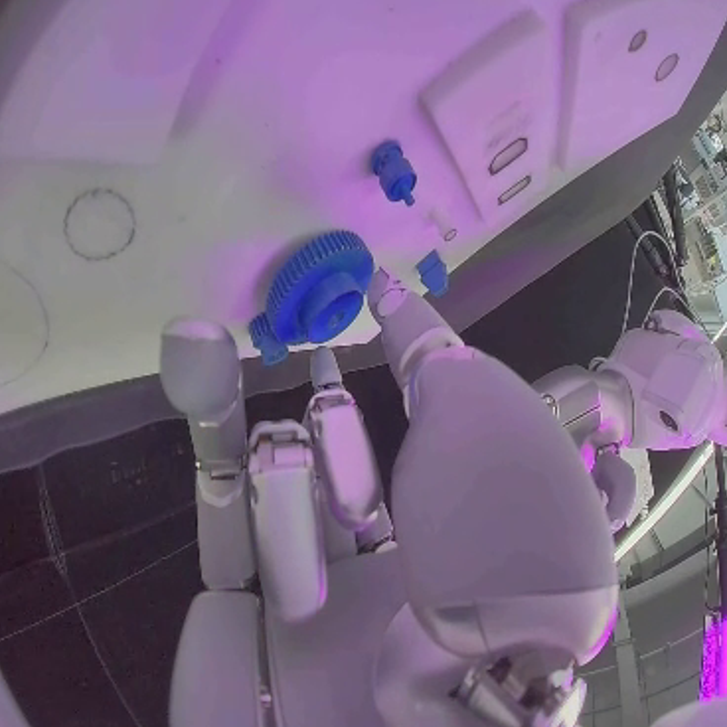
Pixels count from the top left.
open gripper how much for the blue gear at pixel <321, 289>? No need to be exact. Tell me briefly. Somewhere near 2 inches.
